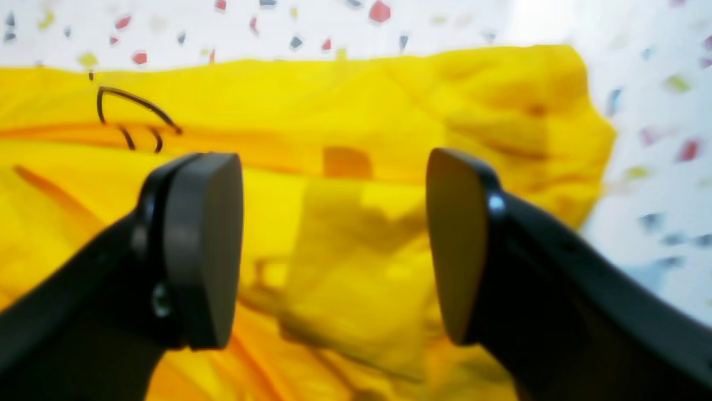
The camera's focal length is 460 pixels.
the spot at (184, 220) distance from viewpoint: 8 centimetres
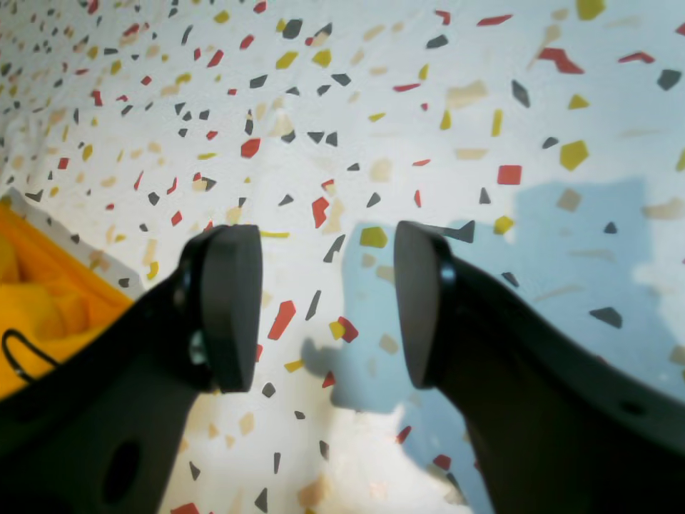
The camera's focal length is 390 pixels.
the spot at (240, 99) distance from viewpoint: 24 centimetres
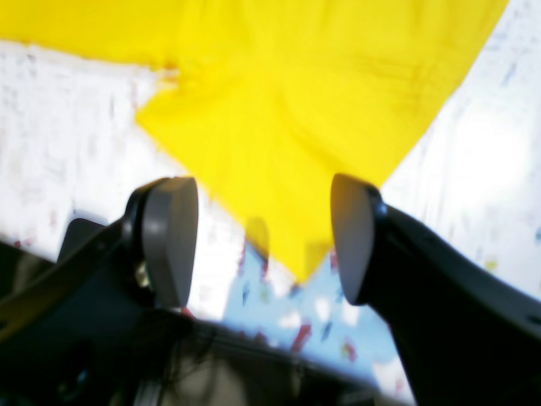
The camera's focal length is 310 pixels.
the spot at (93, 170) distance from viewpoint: 26 centimetres
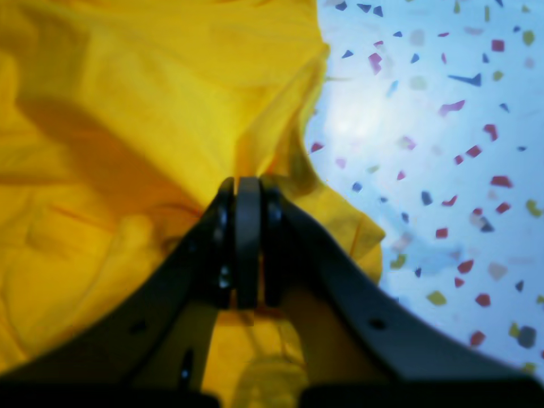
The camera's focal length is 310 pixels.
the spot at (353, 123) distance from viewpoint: 22 centimetres
